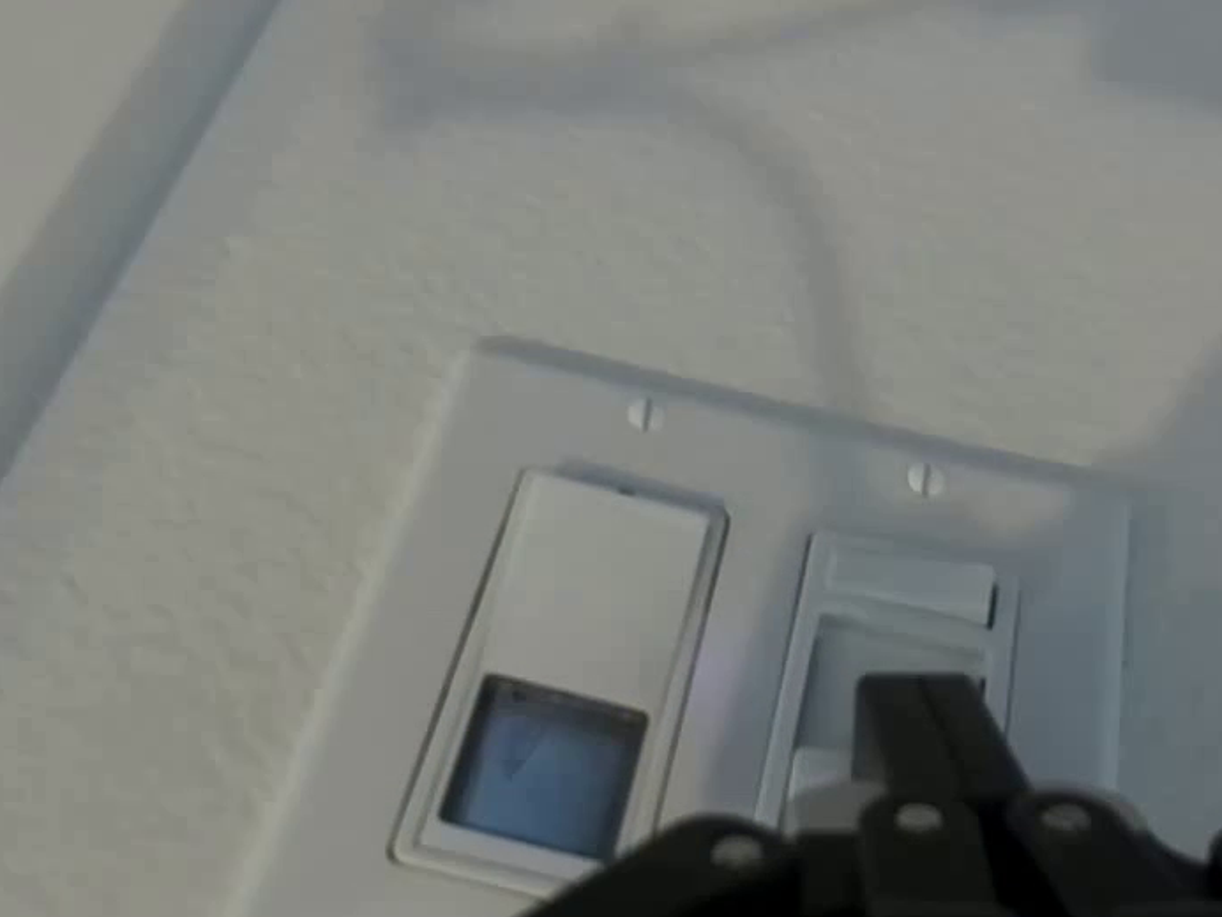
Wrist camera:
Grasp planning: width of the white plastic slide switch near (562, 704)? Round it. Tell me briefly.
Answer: In reality, the white plastic slide switch near (562, 704) is 0.03 metres wide.
